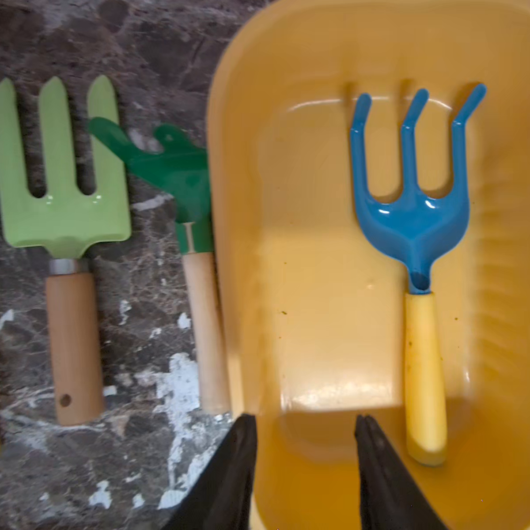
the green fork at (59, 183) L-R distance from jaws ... left 14 cm
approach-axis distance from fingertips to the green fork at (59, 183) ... 11 cm
